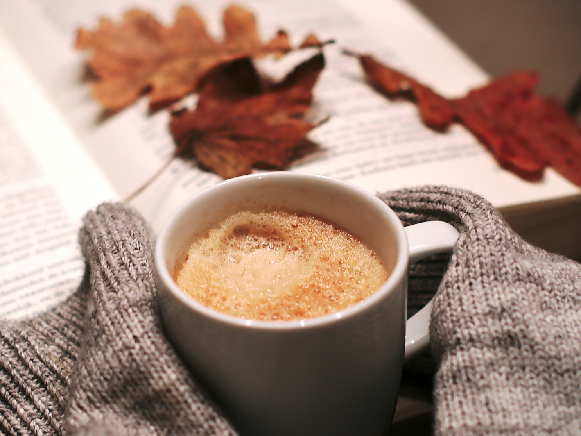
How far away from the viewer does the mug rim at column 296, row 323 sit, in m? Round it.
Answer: 0.19 meters
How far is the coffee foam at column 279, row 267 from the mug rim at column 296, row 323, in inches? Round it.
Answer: 2 inches
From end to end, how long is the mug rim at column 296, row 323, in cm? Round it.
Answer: 8 centimeters
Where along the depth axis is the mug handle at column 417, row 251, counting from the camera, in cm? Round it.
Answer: 22 centimeters
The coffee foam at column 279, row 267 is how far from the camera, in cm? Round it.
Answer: 23 centimeters
